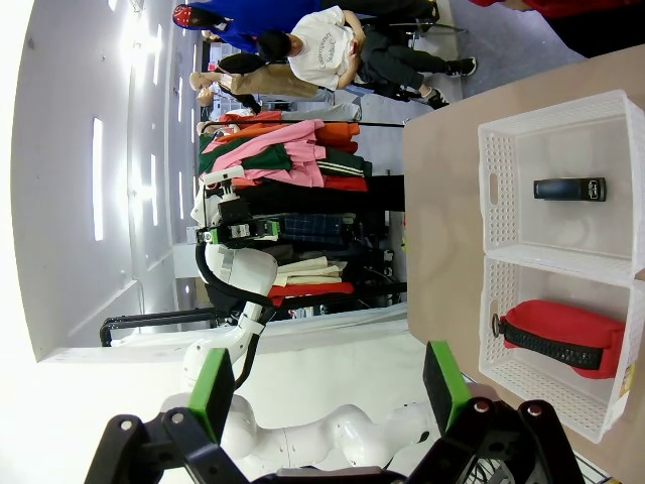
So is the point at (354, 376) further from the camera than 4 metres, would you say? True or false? False.
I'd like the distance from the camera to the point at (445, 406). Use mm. The point at (445, 406) sits about 107 millimetres away.
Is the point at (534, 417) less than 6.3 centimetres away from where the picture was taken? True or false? False.
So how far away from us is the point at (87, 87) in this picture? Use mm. The depth is 2599 millimetres.
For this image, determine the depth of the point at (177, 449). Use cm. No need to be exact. Approximately 9 centimetres.
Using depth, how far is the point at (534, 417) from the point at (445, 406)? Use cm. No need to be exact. About 3 centimetres.
